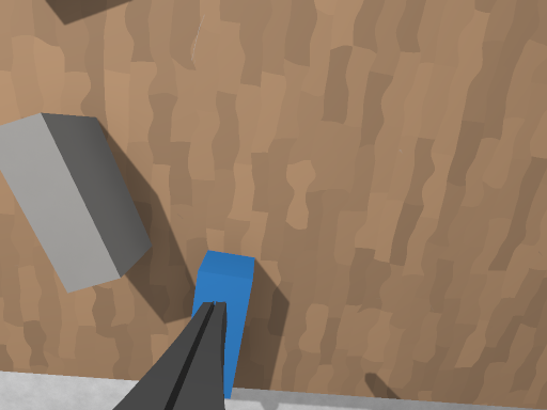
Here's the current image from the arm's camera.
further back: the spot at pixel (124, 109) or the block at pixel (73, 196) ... spot at pixel (124, 109)
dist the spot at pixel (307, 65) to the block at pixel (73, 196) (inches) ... 8.0
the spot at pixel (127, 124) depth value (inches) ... 9.5
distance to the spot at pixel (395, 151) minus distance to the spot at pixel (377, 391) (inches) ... -2.7
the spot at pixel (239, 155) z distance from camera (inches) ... 9.9
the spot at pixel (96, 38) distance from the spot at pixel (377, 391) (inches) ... 17.5
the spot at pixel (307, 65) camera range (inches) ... 9.2
